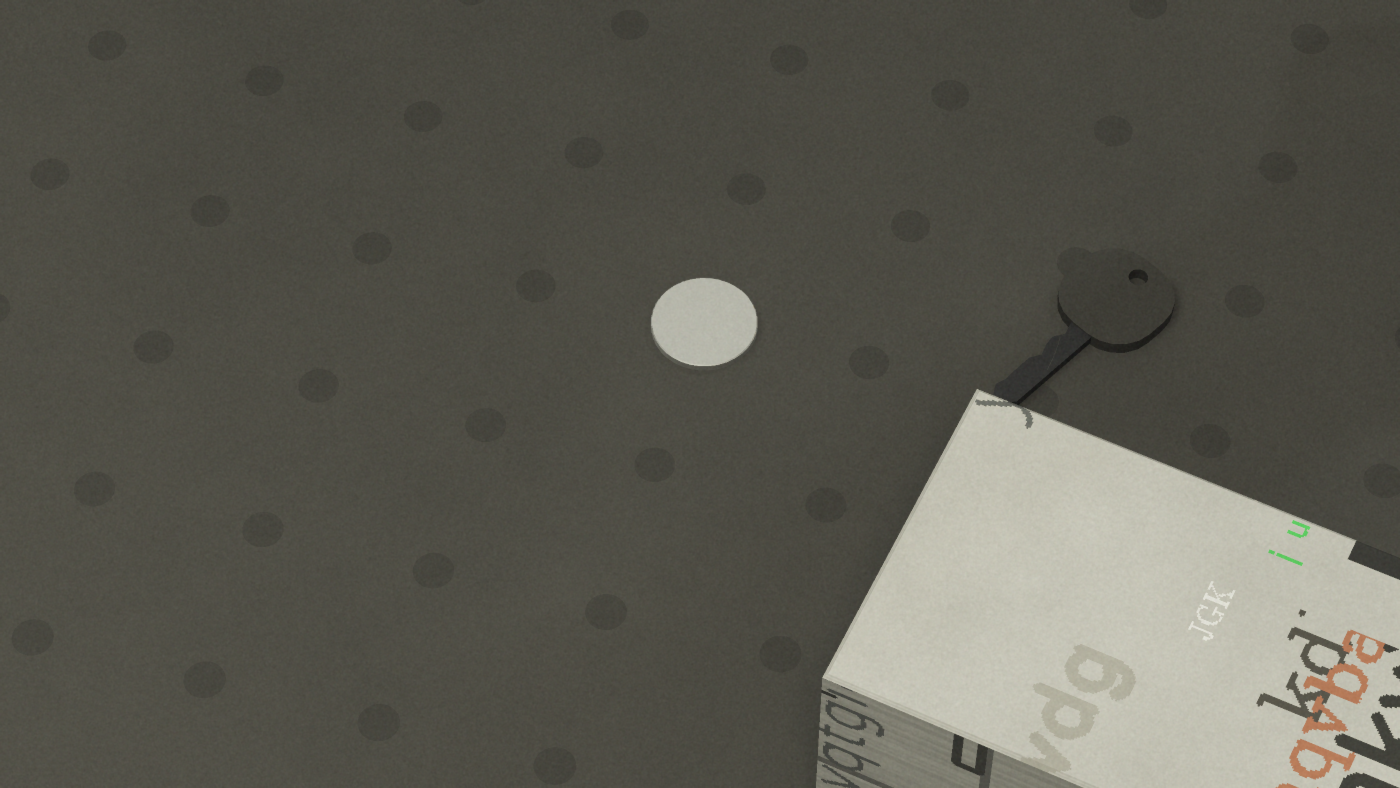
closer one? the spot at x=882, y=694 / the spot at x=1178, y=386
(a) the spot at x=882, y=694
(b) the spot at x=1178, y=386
a

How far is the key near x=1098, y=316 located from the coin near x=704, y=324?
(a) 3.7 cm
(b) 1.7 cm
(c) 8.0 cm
c

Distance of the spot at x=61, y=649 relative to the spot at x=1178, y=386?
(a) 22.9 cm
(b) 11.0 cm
a

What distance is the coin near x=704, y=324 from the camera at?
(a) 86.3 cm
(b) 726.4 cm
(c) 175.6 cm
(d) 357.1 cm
a

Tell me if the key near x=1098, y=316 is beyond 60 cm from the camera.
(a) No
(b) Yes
b

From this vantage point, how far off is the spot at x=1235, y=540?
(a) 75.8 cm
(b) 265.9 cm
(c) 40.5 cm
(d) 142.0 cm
a

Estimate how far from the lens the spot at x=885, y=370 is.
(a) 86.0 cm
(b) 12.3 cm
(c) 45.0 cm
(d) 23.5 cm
a

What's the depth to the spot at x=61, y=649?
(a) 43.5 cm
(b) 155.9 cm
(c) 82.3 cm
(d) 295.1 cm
c

